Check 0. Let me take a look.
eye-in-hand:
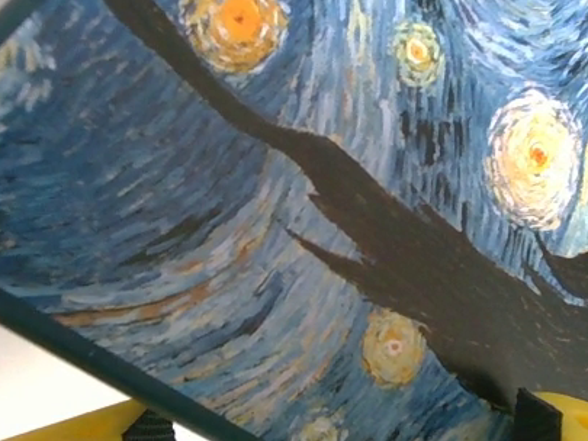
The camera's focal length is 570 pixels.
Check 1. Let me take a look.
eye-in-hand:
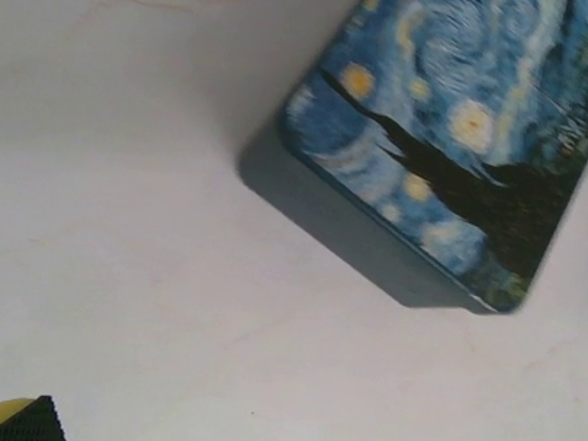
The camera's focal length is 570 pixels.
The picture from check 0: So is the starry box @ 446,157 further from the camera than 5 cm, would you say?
Yep

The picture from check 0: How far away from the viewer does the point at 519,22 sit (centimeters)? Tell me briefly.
Relative to the camera, the point at 519,22 sits at a depth of 8.5 cm.

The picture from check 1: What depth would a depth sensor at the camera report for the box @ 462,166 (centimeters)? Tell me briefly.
The box @ 462,166 is at a depth of 23.1 cm.

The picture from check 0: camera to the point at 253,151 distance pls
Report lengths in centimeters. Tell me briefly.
The point at 253,151 sits 6.6 cm from the camera.

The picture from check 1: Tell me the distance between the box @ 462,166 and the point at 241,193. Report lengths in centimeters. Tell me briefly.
The box @ 462,166 and the point at 241,193 sit about 10.5 cm from each other.

